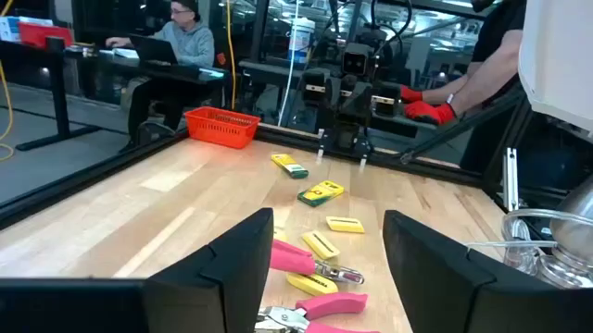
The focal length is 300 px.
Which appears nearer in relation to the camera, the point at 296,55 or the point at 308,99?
the point at 308,99

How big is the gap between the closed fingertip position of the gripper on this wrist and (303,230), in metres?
0.330

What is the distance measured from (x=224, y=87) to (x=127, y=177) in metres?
2.042

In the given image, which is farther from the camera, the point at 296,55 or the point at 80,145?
the point at 80,145

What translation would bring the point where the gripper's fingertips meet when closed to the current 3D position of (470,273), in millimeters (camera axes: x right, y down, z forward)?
(26, 3, -47)

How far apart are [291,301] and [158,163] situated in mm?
374

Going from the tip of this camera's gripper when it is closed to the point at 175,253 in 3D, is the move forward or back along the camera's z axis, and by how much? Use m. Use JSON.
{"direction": "forward", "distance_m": 0.230}

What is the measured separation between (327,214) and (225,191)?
17.1 cm

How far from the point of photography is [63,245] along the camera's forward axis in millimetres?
319

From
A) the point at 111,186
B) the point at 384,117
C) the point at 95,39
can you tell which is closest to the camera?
the point at 111,186

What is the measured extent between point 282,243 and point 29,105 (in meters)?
4.039

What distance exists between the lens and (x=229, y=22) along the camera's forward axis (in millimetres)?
2632

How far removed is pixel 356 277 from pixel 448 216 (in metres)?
0.302

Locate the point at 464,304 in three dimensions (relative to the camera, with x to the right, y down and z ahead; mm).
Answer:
(34, 28, 62)

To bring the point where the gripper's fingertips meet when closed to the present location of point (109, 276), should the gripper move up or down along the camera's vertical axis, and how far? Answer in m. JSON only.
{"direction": "down", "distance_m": 0.086}

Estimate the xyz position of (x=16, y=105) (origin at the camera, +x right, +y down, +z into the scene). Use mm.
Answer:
(-2919, -657, 3062)

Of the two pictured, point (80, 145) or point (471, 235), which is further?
point (80, 145)

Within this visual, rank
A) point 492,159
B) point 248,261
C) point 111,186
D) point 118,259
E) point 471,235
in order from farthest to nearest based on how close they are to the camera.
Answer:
point 492,159, point 471,235, point 111,186, point 118,259, point 248,261

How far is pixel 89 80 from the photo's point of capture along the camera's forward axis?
3689mm

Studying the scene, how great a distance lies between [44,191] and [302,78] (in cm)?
45.0

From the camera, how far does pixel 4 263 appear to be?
28.5cm

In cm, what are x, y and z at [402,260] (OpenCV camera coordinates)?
(3.1, 2.7, 8.9)

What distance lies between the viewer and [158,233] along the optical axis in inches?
14.44

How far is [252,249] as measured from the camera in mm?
77

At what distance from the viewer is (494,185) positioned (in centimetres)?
71.4

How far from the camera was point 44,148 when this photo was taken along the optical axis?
2353mm

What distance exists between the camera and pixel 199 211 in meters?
0.429
